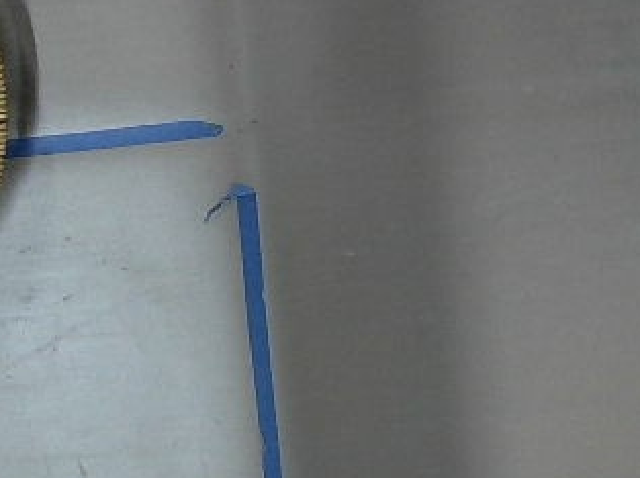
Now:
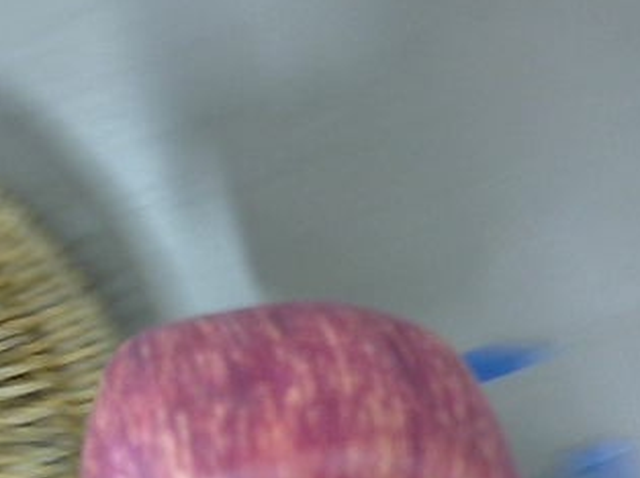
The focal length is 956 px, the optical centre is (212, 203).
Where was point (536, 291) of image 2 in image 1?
[228, 96]
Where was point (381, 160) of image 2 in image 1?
[162, 3]
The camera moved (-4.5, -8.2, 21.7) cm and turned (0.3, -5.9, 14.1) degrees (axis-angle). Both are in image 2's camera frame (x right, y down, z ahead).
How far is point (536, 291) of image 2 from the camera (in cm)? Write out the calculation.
Same point in image 1: (228, 96)
Lens distortion: small
Without the rotation = (228, 96) rotated by (-0.3, 5.9, -14.1) degrees = (300, 88)
Parallax in x = 300 - 536 = -236 px
Pixels from centre = 300 - 212 = 88 px
Depth = (focal length · move right - pixels from centre · move ahead) / parallax = (956 · (-4.5) - 88 · 21.7) / (-236) = (-4302 - 1909.6) / (-236) = -6211.6 / (-236) = 26.3 cm
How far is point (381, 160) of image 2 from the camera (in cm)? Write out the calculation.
Same point in image 1: (162, 3)
Lens distortion: small
Without the rotation = (162, 3) rotated by (-0.3, 5.9, -14.1) degrees = (213, 15)
Parallax in x = 213 - 381 = -168 px
Pixels from centre = 213 - 212 = 1 px
Depth = (focal length · move right - pixels from centre · move ahead) / parallax = (956 · (-4.5) - 1 · 21.7) / (-168) = (-4302 - 21.7) / (-168) = -4323.7 / (-168) = 25.7 cm
